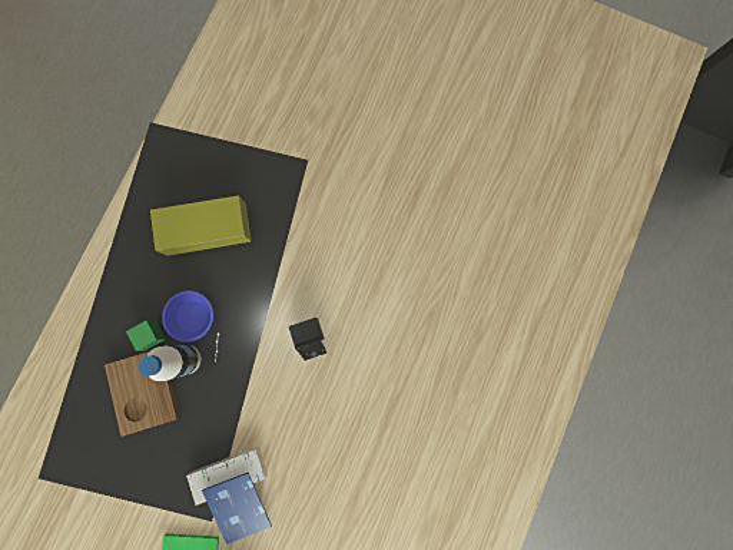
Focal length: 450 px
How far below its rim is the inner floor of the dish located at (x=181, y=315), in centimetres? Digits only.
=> 2.1
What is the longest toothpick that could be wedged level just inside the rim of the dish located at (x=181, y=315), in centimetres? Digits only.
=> 8.2
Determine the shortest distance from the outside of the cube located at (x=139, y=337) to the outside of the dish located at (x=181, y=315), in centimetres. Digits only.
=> 1.6
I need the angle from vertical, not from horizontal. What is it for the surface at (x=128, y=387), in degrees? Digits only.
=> 90
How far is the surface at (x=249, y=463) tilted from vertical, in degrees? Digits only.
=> 89
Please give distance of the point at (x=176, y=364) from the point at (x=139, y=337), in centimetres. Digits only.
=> 12.2
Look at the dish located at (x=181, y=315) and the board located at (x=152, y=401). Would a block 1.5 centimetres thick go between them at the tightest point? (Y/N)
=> Y.
